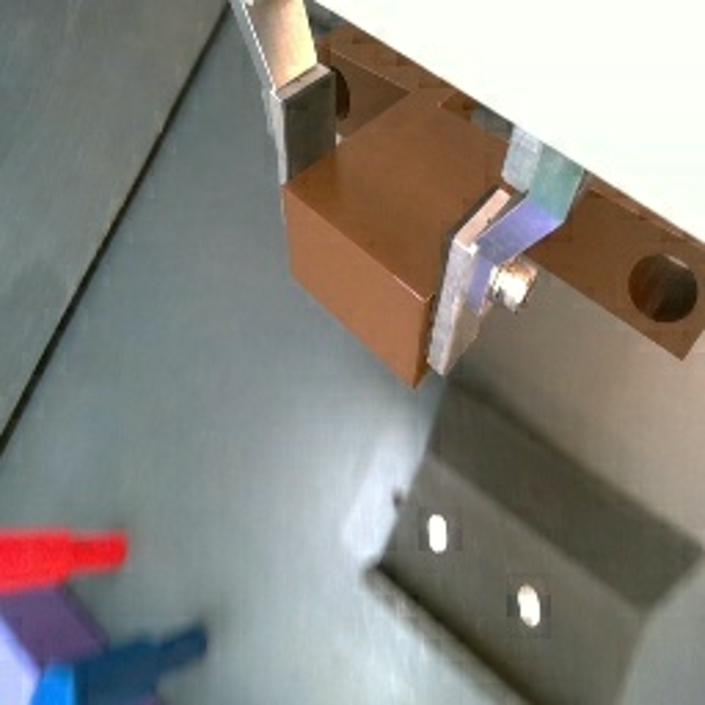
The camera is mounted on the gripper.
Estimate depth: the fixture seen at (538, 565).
22.0 centimetres
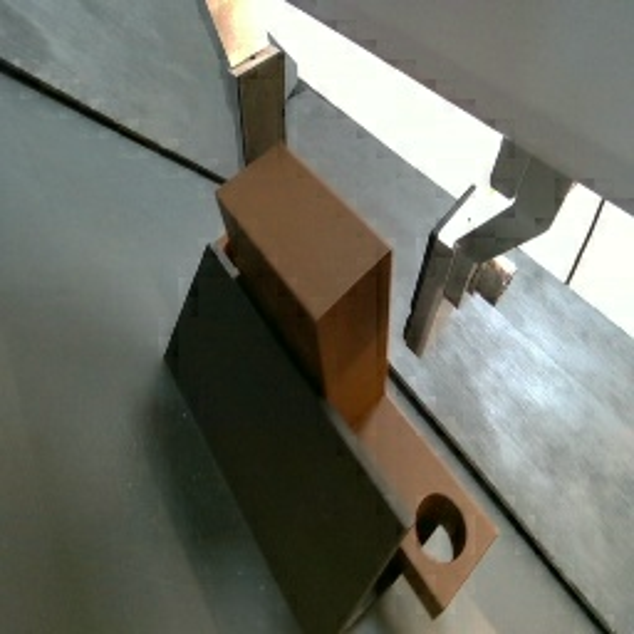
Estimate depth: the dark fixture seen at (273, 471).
14.2 centimetres
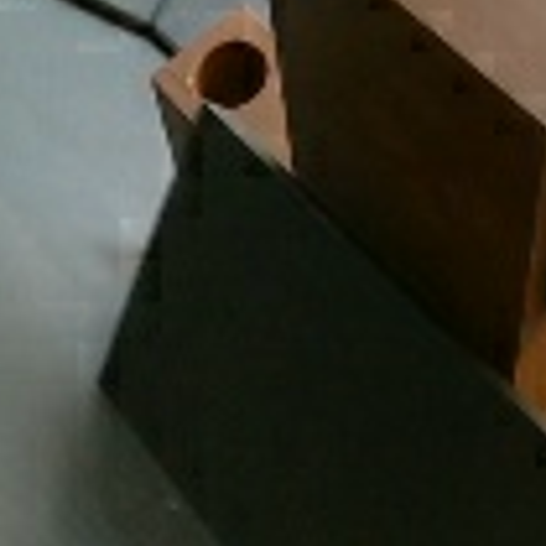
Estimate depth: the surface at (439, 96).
11.2 centimetres
